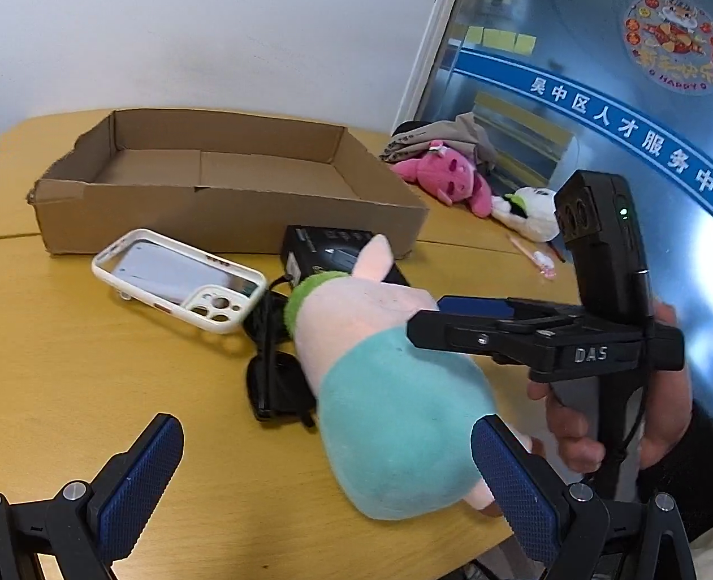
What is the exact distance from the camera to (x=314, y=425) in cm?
23.0

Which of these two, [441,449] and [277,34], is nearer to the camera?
[441,449]

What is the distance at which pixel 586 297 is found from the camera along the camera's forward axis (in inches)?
6.38

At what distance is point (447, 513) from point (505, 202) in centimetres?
69.9

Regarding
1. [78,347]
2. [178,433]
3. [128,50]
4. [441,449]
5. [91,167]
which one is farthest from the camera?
[128,50]

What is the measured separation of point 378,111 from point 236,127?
791mm

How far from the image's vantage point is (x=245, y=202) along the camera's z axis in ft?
1.00

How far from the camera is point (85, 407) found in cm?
17.6

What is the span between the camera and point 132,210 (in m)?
0.27

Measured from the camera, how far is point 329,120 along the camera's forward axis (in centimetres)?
112.5

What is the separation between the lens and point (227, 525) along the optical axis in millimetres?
156

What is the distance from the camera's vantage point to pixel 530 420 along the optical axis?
305mm

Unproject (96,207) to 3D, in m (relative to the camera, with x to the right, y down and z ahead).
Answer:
(-0.236, -0.082, 0.247)

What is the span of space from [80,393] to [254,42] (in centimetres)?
108.0

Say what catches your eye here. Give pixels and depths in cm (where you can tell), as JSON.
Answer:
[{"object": "bench", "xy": [22, 355]}, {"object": "phone case", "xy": [180, 279], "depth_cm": 26.3}, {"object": "cardboard box", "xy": [220, 174], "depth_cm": 49.6}, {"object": "sunglasses", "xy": [271, 378], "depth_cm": 22.9}]

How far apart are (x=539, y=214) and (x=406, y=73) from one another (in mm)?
774

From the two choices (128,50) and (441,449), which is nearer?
(441,449)

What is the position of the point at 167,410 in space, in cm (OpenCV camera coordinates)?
(-12.9, 8.1, 20.1)
